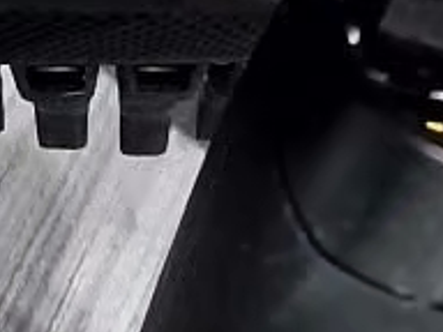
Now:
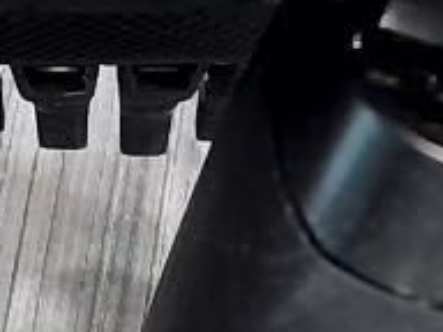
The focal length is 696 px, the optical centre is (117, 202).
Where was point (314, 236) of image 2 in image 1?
on the gripper
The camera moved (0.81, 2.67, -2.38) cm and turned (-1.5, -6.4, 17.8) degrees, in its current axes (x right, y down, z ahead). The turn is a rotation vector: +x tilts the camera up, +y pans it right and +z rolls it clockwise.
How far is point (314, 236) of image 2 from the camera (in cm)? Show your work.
Match in image 1: it moves with the camera, so can't triangulate
Estimated depth ≈ 5.9 cm
